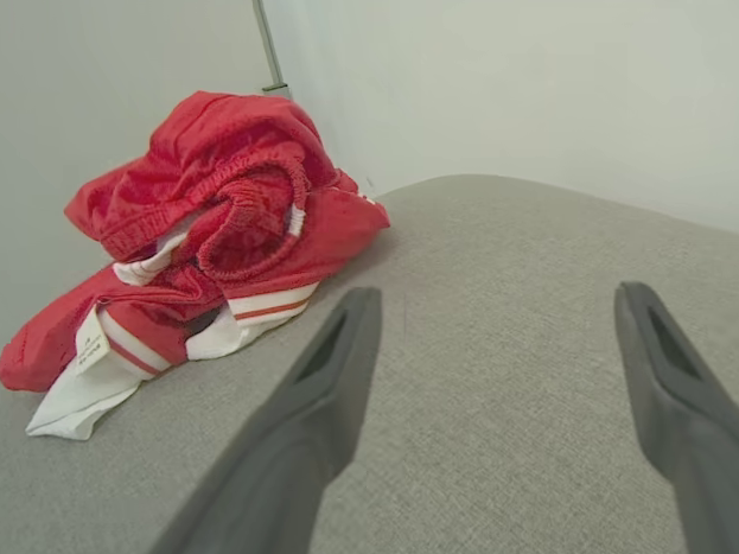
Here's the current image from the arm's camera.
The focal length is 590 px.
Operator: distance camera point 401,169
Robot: 104.5 cm.
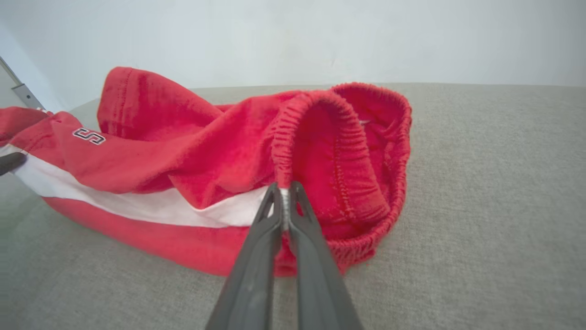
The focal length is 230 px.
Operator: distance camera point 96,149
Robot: 18.6 cm.
